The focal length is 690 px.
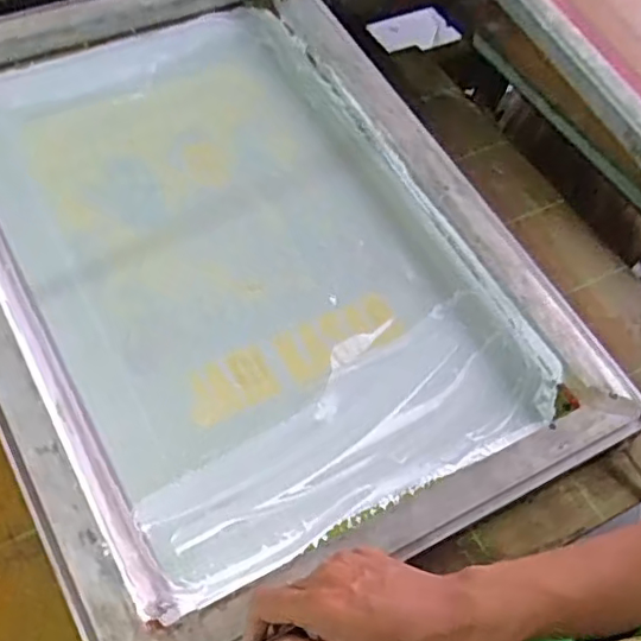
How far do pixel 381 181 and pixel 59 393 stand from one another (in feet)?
1.27

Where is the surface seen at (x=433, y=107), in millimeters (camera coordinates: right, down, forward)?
(140, -257, 894)

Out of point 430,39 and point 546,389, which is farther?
point 430,39

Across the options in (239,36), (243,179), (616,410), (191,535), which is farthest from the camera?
(239,36)

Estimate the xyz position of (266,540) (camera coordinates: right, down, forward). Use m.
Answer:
(-0.042, 0.173, 0.519)

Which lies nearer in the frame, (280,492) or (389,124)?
(280,492)

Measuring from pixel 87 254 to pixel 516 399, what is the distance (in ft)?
1.35

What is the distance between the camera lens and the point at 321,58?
834 millimetres

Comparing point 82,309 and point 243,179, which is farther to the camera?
point 243,179

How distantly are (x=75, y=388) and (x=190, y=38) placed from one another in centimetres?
47.2

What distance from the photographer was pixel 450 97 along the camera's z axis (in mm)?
897

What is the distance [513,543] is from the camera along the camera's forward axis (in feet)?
1.76

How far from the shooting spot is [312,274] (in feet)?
2.20

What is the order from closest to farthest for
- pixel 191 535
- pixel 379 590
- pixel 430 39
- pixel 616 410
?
pixel 379 590, pixel 191 535, pixel 616 410, pixel 430 39

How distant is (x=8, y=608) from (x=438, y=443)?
360 millimetres

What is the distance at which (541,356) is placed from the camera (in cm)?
63.5

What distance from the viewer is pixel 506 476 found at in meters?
0.54

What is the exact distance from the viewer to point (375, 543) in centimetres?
50.2

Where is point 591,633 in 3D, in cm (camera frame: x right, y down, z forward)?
(17.0, 19.6, 40.7)

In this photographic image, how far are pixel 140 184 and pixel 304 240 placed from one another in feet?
0.55

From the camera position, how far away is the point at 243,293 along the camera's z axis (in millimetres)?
656

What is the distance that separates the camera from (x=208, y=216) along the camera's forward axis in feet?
2.28

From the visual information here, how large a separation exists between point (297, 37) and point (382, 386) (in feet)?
1.53
